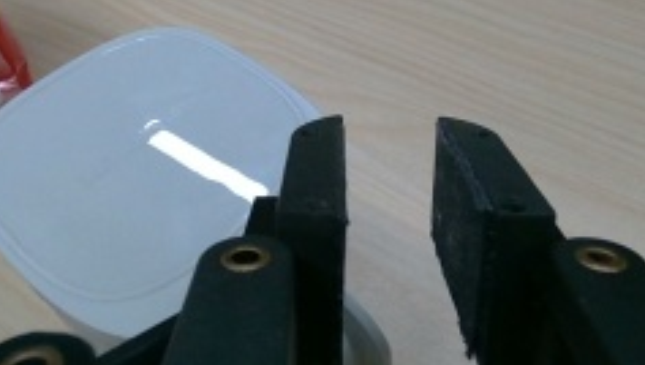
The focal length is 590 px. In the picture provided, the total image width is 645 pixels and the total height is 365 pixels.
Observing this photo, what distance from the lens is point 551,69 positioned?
1.013ft

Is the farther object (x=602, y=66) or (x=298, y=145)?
(x=602, y=66)

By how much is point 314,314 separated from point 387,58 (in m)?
0.255

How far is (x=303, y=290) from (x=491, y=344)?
2.6cm

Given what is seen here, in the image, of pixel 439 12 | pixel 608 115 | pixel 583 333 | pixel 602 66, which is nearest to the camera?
pixel 583 333

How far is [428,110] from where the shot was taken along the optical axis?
295 millimetres

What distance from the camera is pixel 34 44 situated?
33.7 centimetres

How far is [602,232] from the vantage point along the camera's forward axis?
25.1 cm

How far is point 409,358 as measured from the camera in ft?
0.737

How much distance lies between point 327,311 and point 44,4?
350 mm

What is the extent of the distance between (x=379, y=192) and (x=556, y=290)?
0.199 meters

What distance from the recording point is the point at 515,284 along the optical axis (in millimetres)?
78

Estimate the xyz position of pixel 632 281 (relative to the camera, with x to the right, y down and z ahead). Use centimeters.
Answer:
(3.5, 1.1, 6.7)

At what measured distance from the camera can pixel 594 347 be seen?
59 millimetres

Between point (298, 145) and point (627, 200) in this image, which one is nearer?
point (298, 145)

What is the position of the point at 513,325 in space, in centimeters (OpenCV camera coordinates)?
(2.5, 1.9, 8.0)

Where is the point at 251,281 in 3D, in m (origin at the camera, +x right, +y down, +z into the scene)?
(-0.008, 0.011, 0.068)

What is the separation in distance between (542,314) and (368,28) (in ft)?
0.909

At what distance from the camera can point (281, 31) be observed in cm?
33.4

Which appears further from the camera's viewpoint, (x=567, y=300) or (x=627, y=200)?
(x=627, y=200)

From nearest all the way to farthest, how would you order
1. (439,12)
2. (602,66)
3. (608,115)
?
(608,115) → (602,66) → (439,12)

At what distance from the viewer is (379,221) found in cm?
25.9

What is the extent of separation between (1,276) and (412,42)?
230 mm
